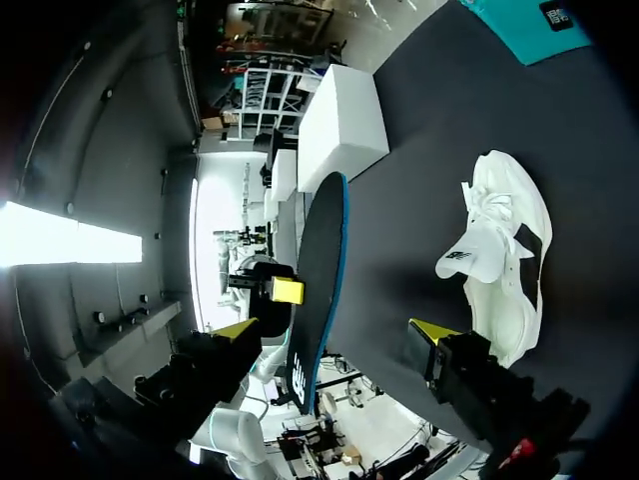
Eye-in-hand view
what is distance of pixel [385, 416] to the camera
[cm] About 169.5 cm.
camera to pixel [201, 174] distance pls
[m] It's about 3.890 m away.
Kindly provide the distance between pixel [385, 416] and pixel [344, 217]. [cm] Around 250.5 cm, point to point.
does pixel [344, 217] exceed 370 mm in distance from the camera No
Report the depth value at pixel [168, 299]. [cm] I'd estimate 351.6 cm.
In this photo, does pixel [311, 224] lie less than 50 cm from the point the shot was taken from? Yes
